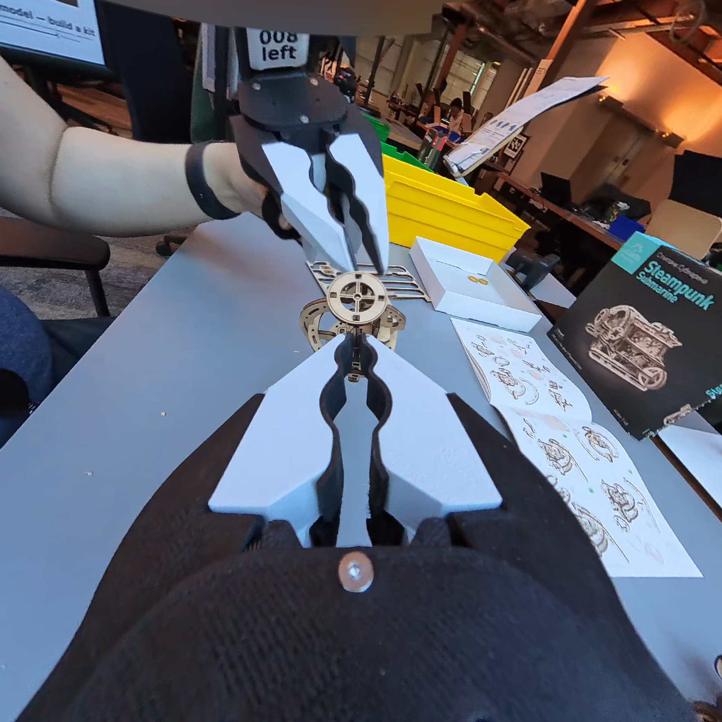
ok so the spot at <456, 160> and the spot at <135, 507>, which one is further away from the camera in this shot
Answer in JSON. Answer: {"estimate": "spot at <456, 160>"}
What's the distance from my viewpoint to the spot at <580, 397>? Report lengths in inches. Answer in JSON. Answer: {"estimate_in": 14.3}
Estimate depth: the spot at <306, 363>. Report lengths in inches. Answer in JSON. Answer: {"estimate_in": 4.3}
